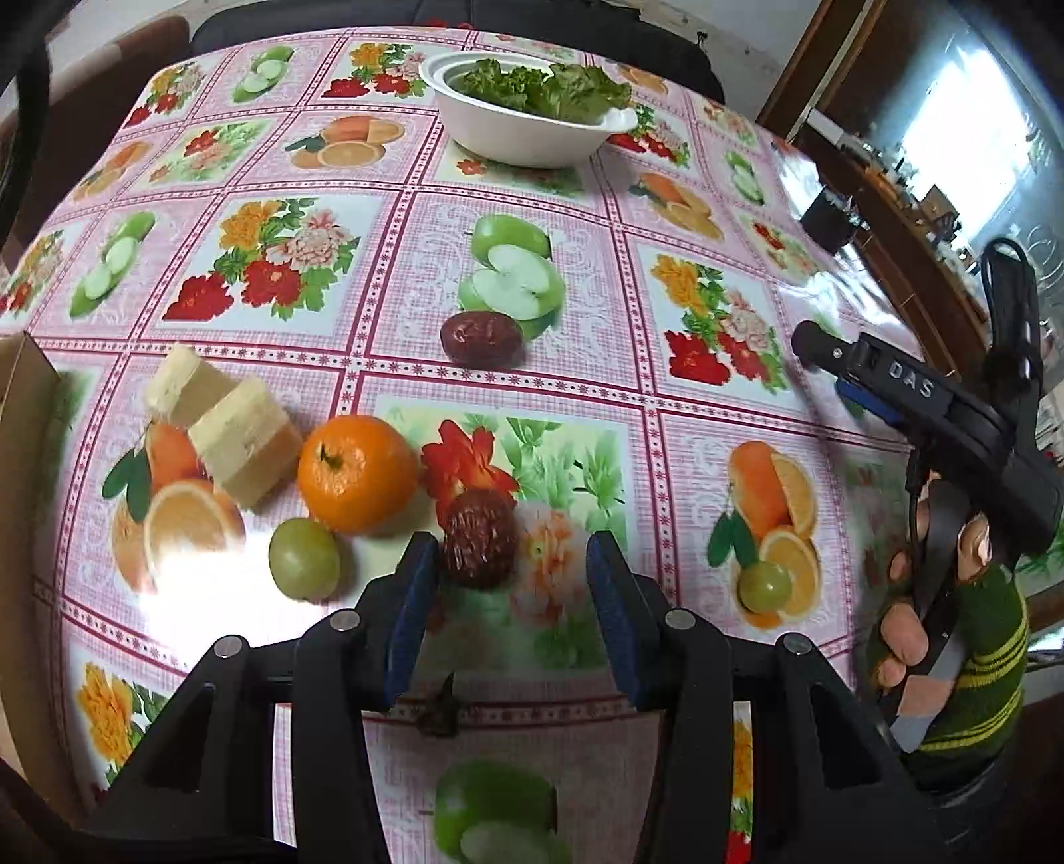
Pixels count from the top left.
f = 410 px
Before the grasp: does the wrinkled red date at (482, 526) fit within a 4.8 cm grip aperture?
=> yep
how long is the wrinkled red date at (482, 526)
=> 3.0 cm
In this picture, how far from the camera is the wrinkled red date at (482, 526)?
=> 11.9 cm
